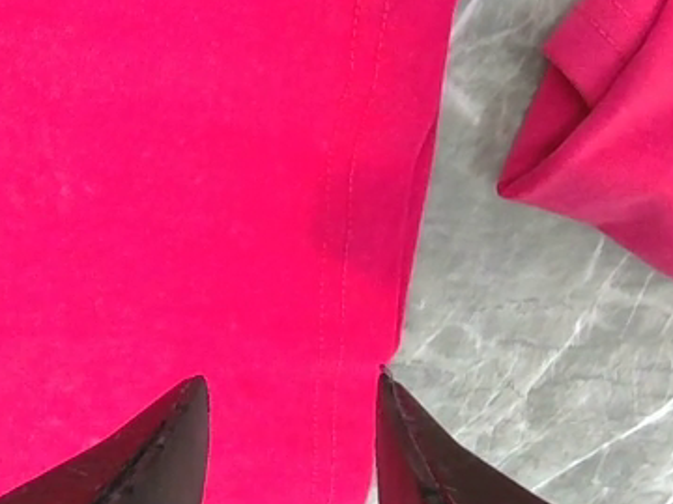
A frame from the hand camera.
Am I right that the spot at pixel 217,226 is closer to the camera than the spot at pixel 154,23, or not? No.
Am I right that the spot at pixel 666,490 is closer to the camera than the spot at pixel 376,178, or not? No.
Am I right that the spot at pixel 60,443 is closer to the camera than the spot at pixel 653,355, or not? Yes.
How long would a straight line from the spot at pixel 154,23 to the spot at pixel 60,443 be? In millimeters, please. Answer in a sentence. The segment joining the spot at pixel 154,23 and the spot at pixel 60,443 has a length of 124 mm.
